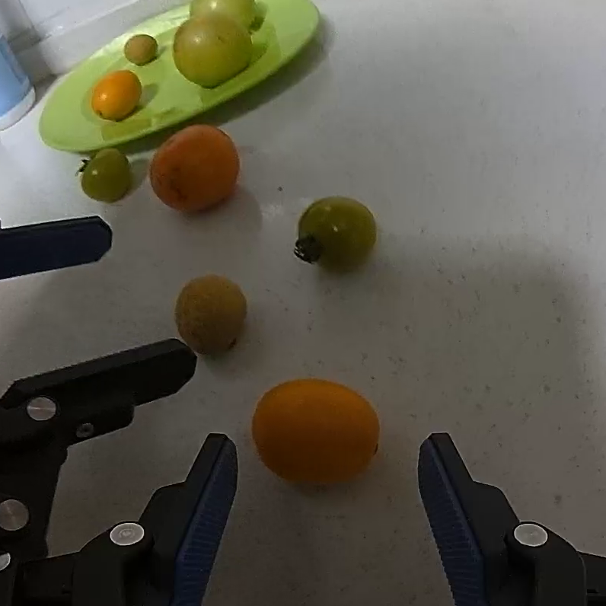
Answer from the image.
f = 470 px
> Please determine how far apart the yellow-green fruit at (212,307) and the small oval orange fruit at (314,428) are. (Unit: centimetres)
5.9 centimetres
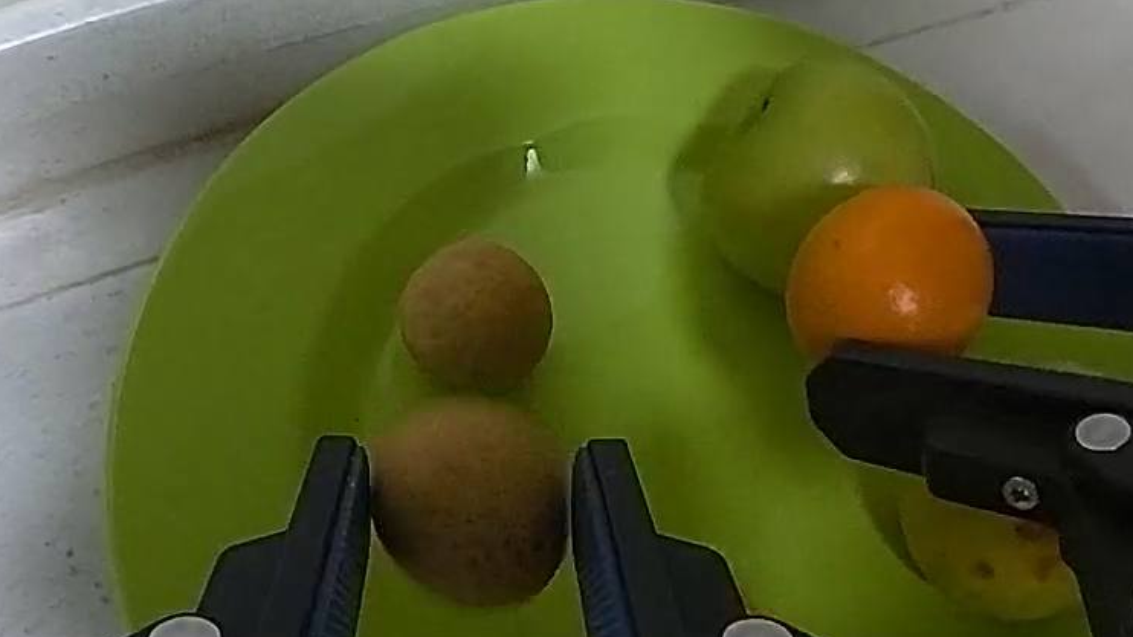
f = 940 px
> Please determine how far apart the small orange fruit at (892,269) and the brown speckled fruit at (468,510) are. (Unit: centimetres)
7.0 centimetres
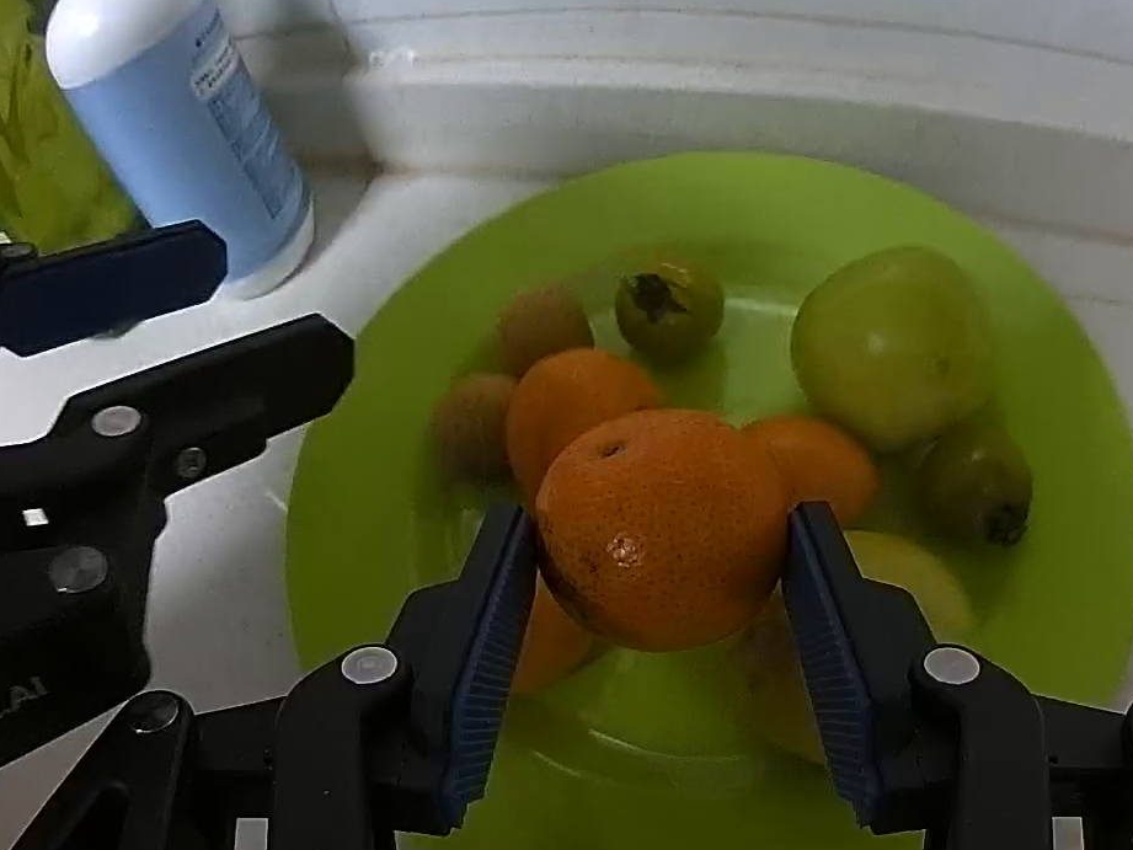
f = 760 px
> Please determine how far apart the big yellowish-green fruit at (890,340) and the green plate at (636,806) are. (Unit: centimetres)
11.6 centimetres
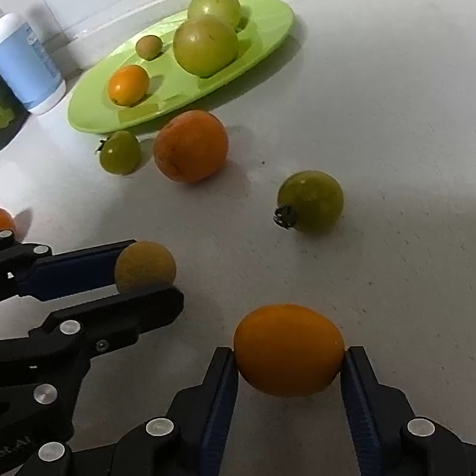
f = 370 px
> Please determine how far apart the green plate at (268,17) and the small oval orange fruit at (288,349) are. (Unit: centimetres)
29.7 centimetres
